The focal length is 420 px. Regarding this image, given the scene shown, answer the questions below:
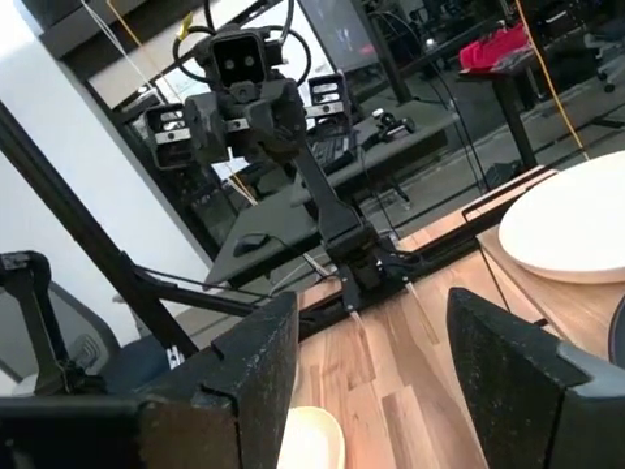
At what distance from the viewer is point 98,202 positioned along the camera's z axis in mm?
3340

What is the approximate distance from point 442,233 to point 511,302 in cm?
28.1

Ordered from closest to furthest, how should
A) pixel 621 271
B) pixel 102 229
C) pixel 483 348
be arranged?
pixel 483 348
pixel 621 271
pixel 102 229

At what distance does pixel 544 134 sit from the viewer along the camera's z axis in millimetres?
3059

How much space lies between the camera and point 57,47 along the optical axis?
10.677 feet

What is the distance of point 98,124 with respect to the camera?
131.84 inches

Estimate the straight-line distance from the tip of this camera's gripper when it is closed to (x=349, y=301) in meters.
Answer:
0.644

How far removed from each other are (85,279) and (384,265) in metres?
2.649

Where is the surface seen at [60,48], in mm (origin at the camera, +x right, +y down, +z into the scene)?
(-1896, -1400, 3259)

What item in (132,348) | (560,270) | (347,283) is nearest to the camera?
(560,270)

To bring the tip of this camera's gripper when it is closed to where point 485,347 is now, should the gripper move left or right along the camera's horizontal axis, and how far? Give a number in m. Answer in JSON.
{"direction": "right", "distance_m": 0.018}

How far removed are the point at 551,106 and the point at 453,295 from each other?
400.3 centimetres

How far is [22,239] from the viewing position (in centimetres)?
270.9

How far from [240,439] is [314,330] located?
28.15 inches

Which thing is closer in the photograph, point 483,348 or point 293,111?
point 483,348

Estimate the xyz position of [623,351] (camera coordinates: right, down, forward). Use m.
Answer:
(0.168, 0.063, 0.217)

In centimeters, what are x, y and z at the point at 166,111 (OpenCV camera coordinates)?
(-13.3, -11.2, 39.2)

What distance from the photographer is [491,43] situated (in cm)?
244.5

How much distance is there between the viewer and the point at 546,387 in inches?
2.43

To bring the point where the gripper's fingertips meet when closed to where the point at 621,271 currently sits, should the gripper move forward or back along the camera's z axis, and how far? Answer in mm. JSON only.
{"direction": "forward", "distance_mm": 180}

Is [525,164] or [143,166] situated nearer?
[525,164]

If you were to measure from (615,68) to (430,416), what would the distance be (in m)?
3.876

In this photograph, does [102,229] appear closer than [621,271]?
No

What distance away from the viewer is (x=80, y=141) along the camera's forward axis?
10.794 ft

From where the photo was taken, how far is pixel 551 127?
10.253 ft

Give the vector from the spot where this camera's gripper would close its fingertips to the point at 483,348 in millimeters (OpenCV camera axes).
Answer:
(18, 4, -26)

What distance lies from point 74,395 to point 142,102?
318.6 cm
